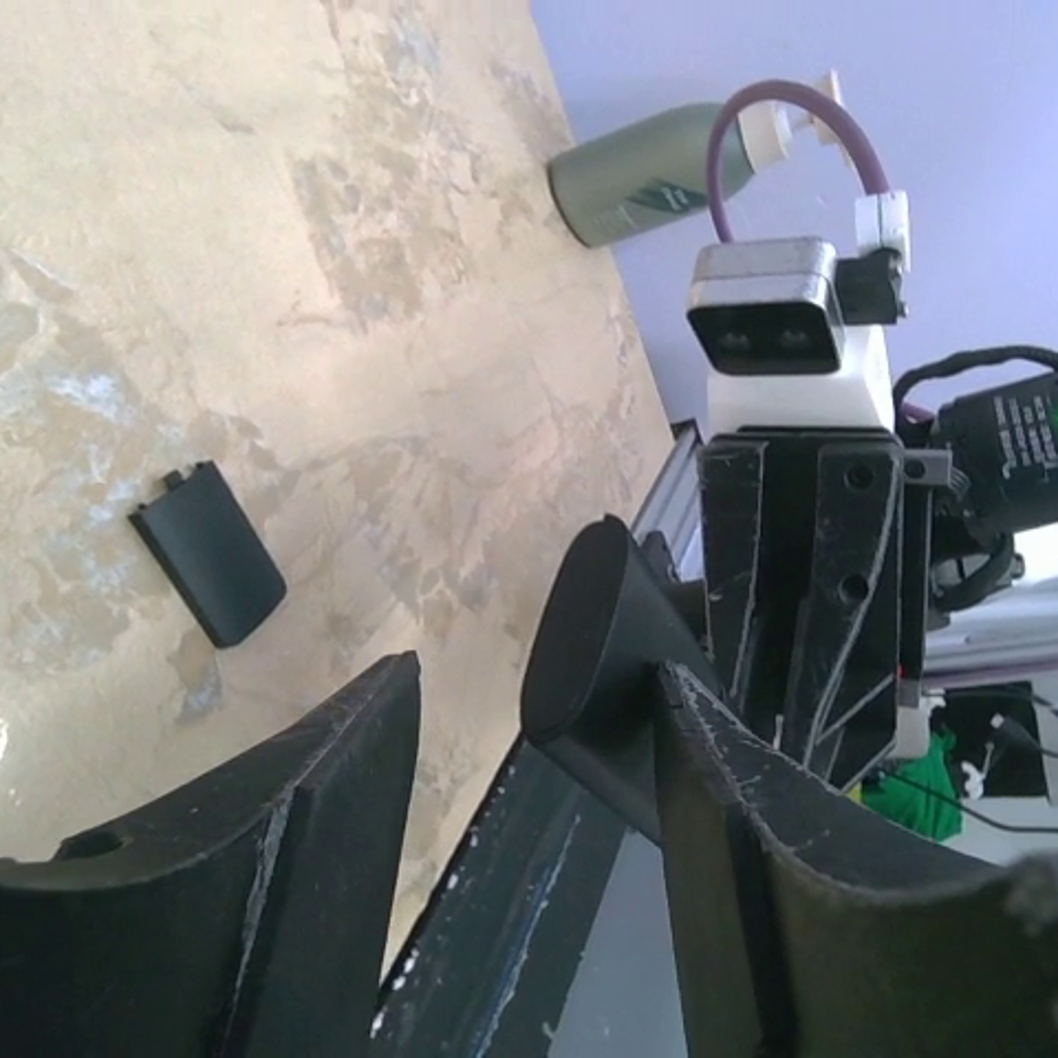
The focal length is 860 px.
1. how long is the thing, the small black cover near [197, 530]
Use inches.
approximately 2.3 inches
